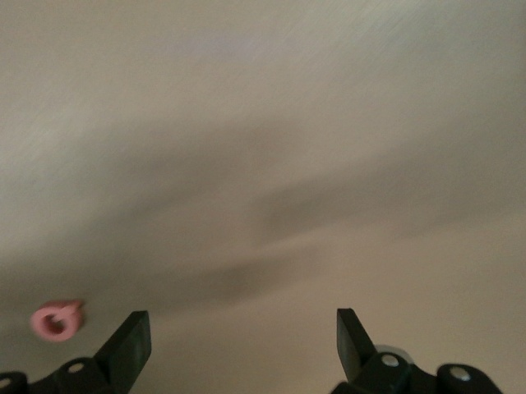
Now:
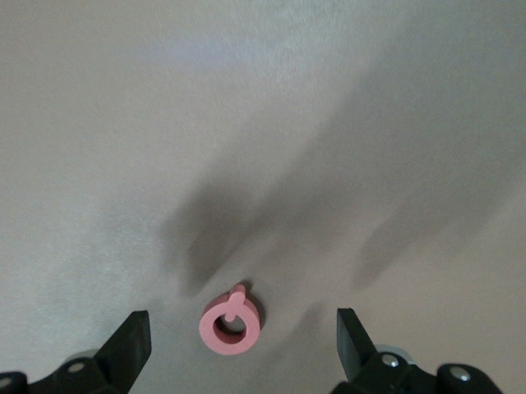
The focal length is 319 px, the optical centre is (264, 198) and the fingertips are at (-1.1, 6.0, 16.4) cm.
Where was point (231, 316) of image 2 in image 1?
[59, 318]
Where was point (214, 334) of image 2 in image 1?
[43, 324]
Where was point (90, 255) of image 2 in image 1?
out of view
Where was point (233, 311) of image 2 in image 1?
[62, 315]
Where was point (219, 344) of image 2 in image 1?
[42, 330]
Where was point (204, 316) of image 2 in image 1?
[38, 310]
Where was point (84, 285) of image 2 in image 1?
out of view
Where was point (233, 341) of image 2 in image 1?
[56, 333]
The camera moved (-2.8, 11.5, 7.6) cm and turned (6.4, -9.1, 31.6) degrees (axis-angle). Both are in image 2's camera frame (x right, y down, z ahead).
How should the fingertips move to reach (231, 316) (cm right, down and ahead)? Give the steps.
In image 1: (59, 318)
Lens distortion: small
With the camera's turn undone = (59, 318) rotated by (-6.4, 9.1, -31.6) degrees = (211, 427)
Shift in y = 427 − 316 = 111 px
Pixels from centre = 427 − 198 = 229 px
Depth = (focal length × move down − pixels from centre × move ahead) ÷ shift = (319 × 11.5 − 229 × 7.6) ÷ 111 = (3668.5 − 1740.4) ÷ 111 = 1928.1 ÷ 111 = 17.4 cm
Right of the camera = (x − centre x) × depth ÷ focal length = (231 − 264) × 17.4 ÷ 319 = -1.8 cm
Down from the camera = (y − centre y) × depth ÷ focal length = (316 − 198) × 17.4 ÷ 319 = 6.4 cm
From the fingertips = (right, down, depth) − fingertips = (-1.8, 6.4, 17.4) − (-1.1, 6.0, 16.4) = (-0.7, 0.4, 1.0) cm
Between the fingers? maybe
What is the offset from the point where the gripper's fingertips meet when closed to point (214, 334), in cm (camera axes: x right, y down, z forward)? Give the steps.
In image 1: (43, 324)
Lens distortion: small
With the camera's turn undone = (43, 324) rotated by (-6.4, 9.1, -31.6) degrees = (201, 440)
Shift in y = 440 − 334 = 106 px
Pixels from centre = 440 − 198 = 242 px
Depth = (focal length × move down − pixels from centre × move ahead) ÷ shift = (319 × 11.5 − 242 × 7.6) ÷ 106 = (3668.5 − 1839.2) ÷ 106 = 1829.3 ÷ 106 = 17.3 cm
Right of the camera = (x − centre x) × depth ÷ focal length = (214 − 264) × 17.3 ÷ 319 = -2.7 cm
Down from the camera = (y − centre y) × depth ÷ focal length = (334 − 198) × 17.3 ÷ 319 = 7.4 cm
From the fingertips = (right, down, depth) − fingertips = (-2.7, 7.4, 17.3) − (-1.1, 6.0, 16.4) = (-1.6, 1.4, 0.9) cm
Between the fingers? maybe
